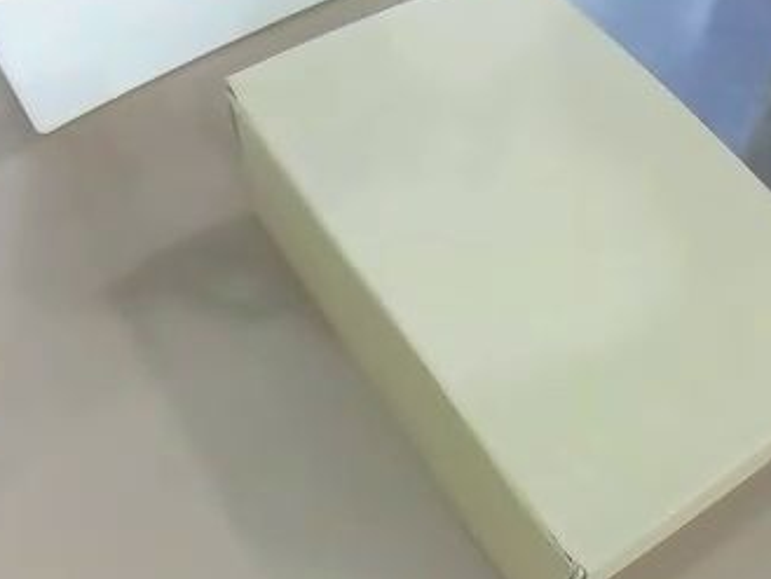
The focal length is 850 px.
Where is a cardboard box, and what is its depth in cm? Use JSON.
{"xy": [591, 317], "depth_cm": 39.5}
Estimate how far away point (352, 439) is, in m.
0.496
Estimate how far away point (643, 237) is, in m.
0.417
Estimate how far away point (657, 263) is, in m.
0.409
